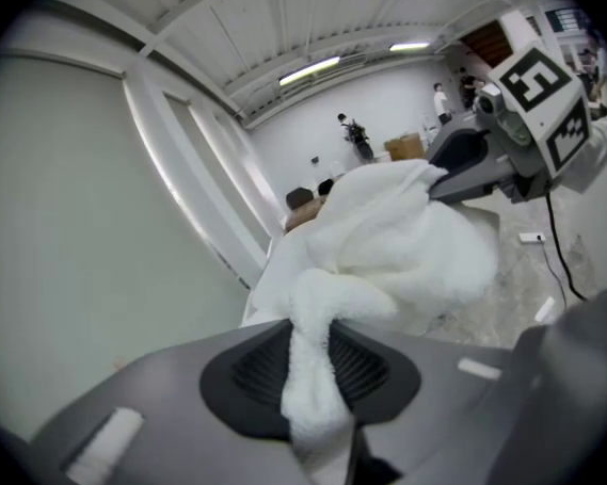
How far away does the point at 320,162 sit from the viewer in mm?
3759

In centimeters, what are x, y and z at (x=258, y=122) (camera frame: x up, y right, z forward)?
(274.1, -100.5, 305.2)

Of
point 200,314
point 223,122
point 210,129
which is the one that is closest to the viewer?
point 200,314

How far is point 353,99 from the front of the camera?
304.5 cm

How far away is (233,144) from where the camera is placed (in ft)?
7.533

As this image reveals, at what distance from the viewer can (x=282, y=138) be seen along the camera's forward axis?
3.466 m

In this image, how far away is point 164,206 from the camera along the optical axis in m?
0.741

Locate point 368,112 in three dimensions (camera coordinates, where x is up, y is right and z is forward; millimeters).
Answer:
(3234, 1632, 3180)

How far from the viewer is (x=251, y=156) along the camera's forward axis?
2.430 metres

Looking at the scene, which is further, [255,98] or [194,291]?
[255,98]

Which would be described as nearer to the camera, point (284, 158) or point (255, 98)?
point (255, 98)

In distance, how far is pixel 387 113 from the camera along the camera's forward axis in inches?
124.44

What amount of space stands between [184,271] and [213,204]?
46.8 cm

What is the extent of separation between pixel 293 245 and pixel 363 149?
3.011 meters

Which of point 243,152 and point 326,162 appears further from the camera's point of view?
point 326,162

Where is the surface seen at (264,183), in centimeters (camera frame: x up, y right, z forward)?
(101.0, -67.5, 261.0)

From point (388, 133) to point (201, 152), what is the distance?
14.123 feet

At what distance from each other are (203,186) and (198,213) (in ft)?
0.618

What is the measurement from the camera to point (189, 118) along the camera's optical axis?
4.237 ft

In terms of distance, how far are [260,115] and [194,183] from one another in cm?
319.2

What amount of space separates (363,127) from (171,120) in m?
3.527

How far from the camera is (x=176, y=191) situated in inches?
34.19

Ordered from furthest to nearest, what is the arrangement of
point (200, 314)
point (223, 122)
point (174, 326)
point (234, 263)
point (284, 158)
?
point (284, 158)
point (223, 122)
point (234, 263)
point (200, 314)
point (174, 326)
